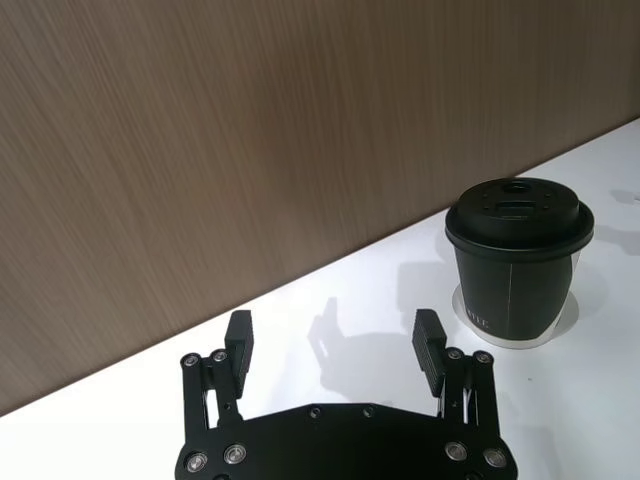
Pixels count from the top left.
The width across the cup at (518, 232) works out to 8.6 cm.
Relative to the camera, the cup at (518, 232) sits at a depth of 22.7 cm.
